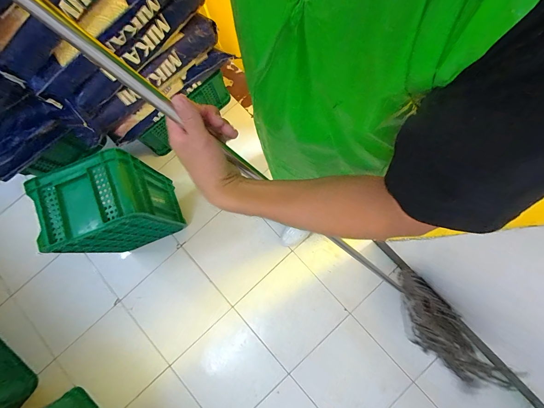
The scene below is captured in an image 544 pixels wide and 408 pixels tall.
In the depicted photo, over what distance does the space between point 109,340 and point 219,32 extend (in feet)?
4.696

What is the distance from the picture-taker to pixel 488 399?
46.43 inches

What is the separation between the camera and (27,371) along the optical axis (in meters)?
1.209

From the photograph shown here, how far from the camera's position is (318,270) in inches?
50.84

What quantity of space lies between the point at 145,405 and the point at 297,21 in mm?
1538

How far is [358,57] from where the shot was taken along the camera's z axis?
0.665 feet

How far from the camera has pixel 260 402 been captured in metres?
1.222

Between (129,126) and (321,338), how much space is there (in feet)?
4.136

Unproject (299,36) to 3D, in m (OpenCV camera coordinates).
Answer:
(0.024, -0.148, 0.241)

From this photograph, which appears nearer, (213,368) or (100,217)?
(100,217)

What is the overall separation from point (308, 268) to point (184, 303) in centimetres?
62.9

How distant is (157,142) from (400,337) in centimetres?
143.3

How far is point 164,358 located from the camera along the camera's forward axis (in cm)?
125.5

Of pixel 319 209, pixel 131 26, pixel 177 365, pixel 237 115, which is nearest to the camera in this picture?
pixel 319 209

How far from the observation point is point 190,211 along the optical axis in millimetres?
1362

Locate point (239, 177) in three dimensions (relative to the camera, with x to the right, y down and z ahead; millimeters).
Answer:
(-41, -34, 349)

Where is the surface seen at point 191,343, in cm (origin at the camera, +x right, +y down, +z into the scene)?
(-37.6, 65.1, 127.4)

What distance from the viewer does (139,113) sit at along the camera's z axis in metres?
1.117

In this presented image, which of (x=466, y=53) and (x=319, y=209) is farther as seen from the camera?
(x=319, y=209)

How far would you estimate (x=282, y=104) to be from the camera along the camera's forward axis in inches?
13.60

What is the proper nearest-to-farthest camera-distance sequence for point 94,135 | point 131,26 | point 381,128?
point 381,128, point 131,26, point 94,135

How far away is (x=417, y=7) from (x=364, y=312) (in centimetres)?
130.4
